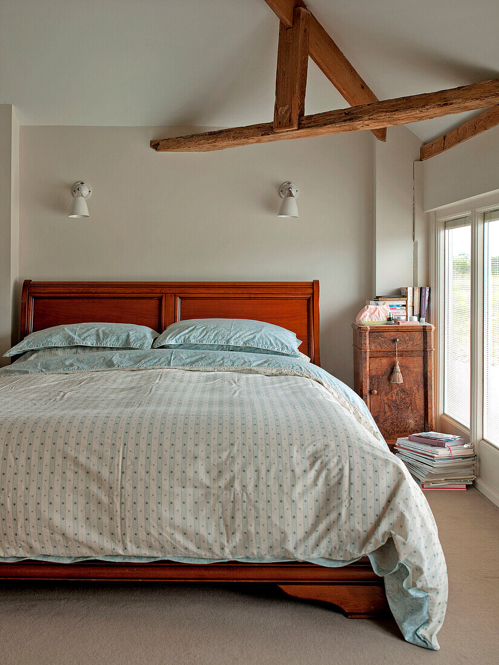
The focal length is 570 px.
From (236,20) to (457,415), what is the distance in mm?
2800

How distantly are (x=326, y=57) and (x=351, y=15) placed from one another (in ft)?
1.10

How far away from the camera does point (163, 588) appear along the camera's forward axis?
2131 mm

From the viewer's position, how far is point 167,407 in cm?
213

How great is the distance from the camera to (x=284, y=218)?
423 centimetres

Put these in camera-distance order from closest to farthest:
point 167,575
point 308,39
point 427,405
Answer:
point 167,575
point 308,39
point 427,405

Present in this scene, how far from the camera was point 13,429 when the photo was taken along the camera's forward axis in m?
1.95

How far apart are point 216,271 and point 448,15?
2.21m

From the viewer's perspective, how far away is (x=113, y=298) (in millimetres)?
4129

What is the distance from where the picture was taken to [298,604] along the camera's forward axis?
2.03 metres

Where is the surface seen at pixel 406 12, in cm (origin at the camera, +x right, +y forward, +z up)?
(77, 281, 158)

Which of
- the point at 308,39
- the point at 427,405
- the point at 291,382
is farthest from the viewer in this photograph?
the point at 427,405

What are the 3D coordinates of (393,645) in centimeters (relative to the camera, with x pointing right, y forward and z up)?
(45, 179, -98)

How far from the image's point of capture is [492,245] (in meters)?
3.24

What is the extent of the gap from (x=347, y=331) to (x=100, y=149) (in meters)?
2.27

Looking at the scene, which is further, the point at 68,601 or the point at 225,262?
the point at 225,262

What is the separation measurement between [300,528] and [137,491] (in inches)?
20.9

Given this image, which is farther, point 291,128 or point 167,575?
point 291,128

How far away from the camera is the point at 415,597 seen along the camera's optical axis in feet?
5.72

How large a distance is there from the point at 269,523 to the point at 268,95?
9.79 feet

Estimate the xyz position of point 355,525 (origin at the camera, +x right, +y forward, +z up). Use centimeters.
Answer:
(33, 179, -61)

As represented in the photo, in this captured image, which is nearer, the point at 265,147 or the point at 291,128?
the point at 291,128

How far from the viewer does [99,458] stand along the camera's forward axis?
187cm
